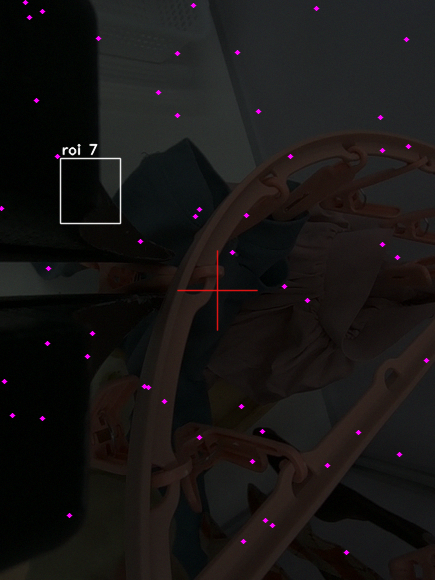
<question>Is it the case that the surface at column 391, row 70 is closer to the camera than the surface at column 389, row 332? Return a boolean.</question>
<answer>False</answer>
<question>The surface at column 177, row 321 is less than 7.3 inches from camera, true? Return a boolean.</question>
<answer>True</answer>
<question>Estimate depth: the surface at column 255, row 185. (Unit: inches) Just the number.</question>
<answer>5.6</answer>
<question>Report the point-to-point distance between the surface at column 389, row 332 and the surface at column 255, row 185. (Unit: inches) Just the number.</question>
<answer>8.9</answer>
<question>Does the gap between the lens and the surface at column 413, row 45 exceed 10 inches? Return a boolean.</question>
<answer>True</answer>
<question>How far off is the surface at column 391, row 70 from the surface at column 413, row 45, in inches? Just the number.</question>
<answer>1.3</answer>
